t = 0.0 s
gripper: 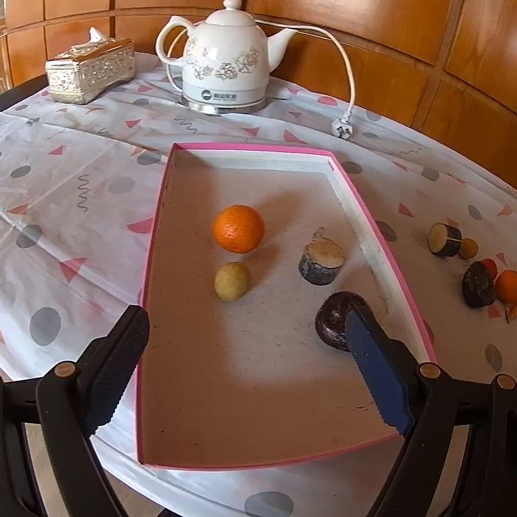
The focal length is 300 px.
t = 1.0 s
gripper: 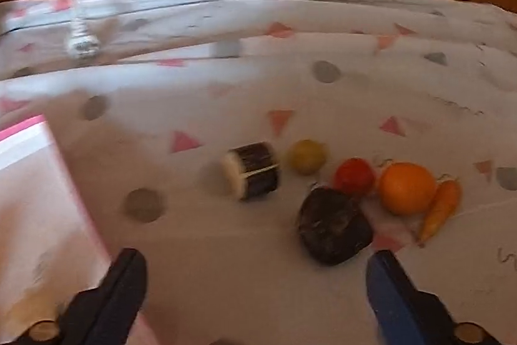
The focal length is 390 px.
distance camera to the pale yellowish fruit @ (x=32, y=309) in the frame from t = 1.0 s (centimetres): 17.2
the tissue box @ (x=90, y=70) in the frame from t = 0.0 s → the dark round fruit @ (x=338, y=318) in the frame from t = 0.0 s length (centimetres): 56.6
